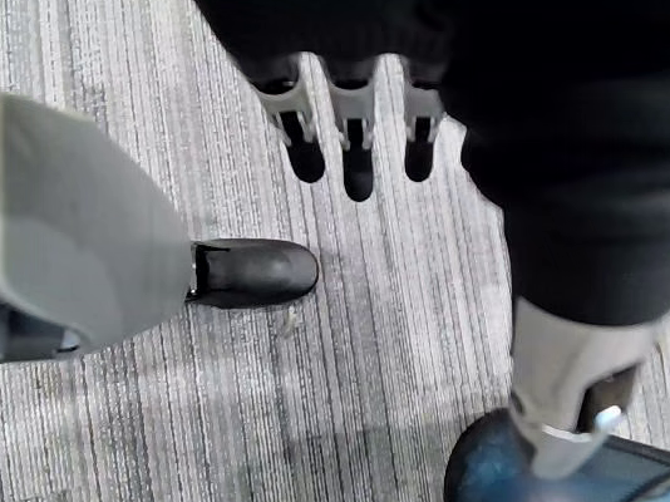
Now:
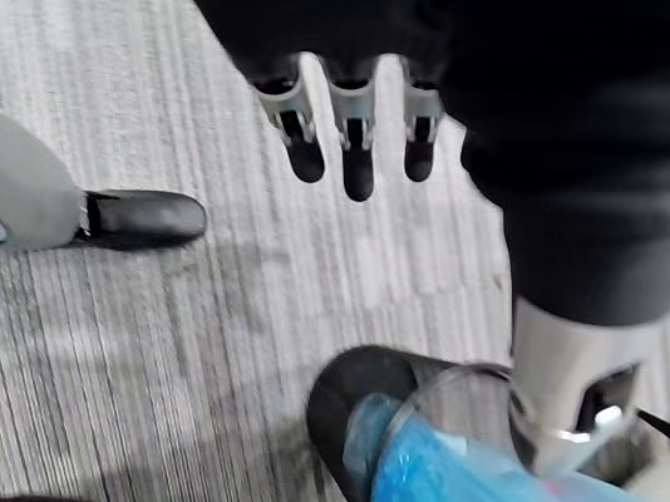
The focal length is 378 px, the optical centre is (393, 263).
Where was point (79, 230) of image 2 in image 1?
[188, 291]
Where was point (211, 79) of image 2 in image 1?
hidden
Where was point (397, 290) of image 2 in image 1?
hidden
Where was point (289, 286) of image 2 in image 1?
[405, 347]
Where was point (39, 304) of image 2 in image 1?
[138, 371]
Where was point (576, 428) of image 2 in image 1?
on the gripper
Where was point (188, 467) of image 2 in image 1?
out of view
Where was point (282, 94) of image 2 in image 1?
on the gripper
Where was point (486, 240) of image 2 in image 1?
hidden
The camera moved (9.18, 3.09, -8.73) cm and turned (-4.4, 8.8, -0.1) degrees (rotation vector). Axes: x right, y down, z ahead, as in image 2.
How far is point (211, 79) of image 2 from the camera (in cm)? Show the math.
Match in image 1: hidden, so can't triangulate
Estimated depth ~ 48.1 cm
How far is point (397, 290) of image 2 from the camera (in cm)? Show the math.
Match in image 1: hidden, so can't triangulate
Estimated depth ~ 60.8 cm
